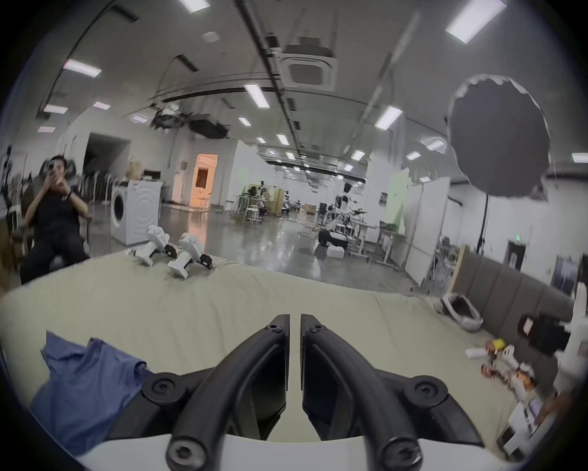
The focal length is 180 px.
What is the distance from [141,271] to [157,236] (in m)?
0.193

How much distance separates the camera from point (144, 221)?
1.880 metres

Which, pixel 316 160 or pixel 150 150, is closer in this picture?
pixel 150 150

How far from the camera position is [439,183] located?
7.424ft

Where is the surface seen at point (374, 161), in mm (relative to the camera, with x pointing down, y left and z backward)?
(-2554, -2752, -5471)

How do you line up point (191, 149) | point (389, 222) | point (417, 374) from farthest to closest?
point (191, 149), point (389, 222), point (417, 374)

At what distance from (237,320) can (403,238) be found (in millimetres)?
3927

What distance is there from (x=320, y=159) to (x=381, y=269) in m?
5.739

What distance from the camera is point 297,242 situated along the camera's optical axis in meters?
4.092

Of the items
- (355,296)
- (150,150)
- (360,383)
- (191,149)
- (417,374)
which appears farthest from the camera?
(191,149)

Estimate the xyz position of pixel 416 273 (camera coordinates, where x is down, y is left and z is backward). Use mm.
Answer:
(641, -2103, -2584)

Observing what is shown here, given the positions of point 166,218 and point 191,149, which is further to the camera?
point 191,149

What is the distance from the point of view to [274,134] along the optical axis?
7003mm

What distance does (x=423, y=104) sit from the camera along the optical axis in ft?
11.129

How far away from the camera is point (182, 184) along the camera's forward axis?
21.068ft

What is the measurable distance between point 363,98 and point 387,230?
14.574ft

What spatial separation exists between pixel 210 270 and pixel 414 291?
2.712 meters

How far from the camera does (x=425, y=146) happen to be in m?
5.349

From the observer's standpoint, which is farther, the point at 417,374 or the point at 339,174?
the point at 339,174

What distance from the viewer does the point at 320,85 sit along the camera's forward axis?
2715mm

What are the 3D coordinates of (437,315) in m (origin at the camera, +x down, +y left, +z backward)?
(0.405, -0.729, -0.667)

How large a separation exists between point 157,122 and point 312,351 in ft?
28.135

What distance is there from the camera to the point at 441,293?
7.715ft
